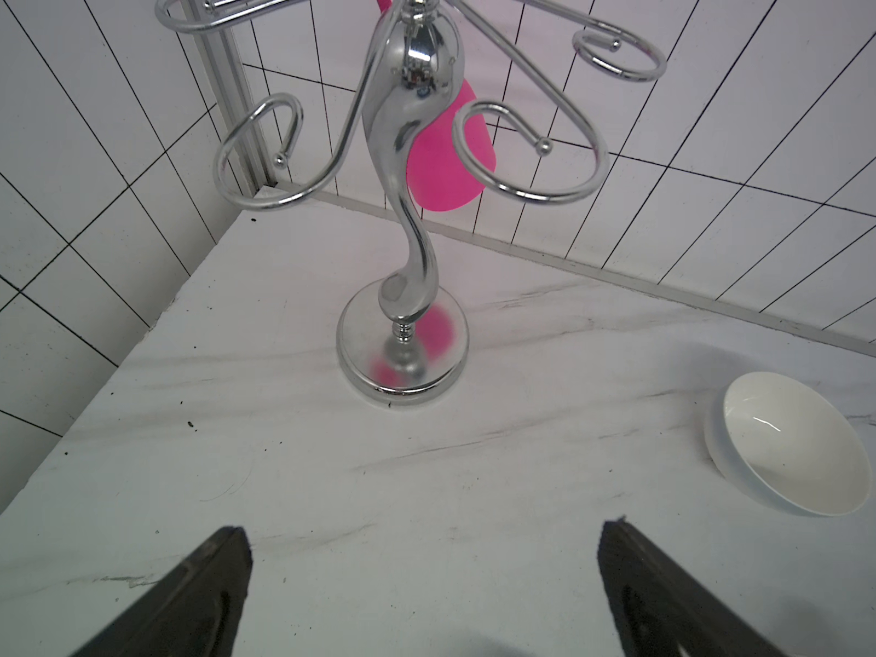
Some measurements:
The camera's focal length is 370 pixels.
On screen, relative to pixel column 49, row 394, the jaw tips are lower.
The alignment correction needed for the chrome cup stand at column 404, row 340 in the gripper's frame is 0.7 cm to the left and 9.8 cm down.
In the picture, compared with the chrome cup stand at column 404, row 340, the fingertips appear lower.
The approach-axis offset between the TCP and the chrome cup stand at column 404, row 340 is 28.1 cm.
